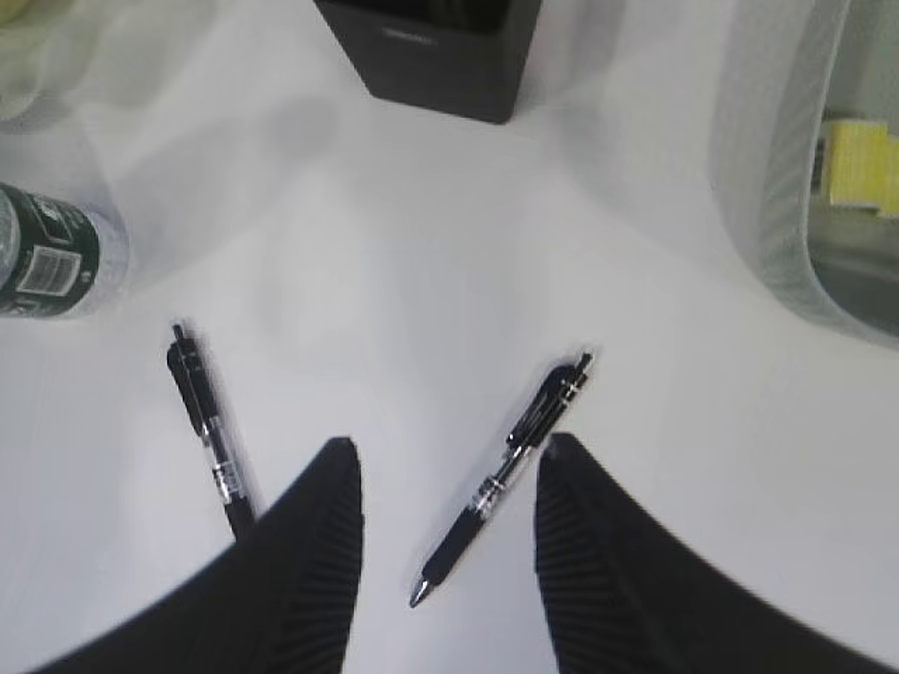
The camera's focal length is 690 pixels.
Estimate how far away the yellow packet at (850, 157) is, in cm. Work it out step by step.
Actual size ≈ 3.7 cm
Edges: (846, 207), (854, 120)
Size in the image = √((854 − 846)² + (207 − 120)²) = 87 px
Distance from the camera = focal length × actual size ÷ size in the image = 690 × 3.7 ÷ 87 = 29.3 cm
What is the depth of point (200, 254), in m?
0.36
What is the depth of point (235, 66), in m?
0.36
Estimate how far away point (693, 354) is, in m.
0.32
